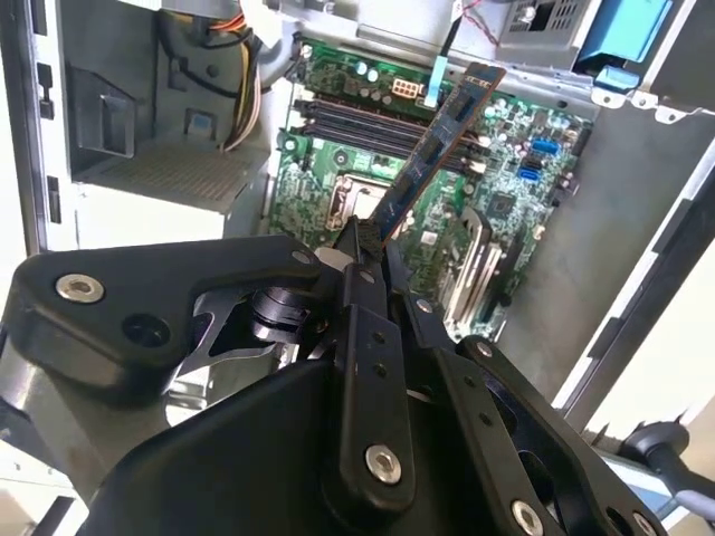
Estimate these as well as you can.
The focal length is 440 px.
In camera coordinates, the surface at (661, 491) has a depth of 21.1 inches.
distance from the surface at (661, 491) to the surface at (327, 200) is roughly 21.3 inches
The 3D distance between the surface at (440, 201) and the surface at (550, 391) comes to 7.1 inches.
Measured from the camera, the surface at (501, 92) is 14.0 inches away.
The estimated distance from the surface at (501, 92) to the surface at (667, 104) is 6.0 inches.
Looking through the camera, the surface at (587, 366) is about 11.1 inches away.
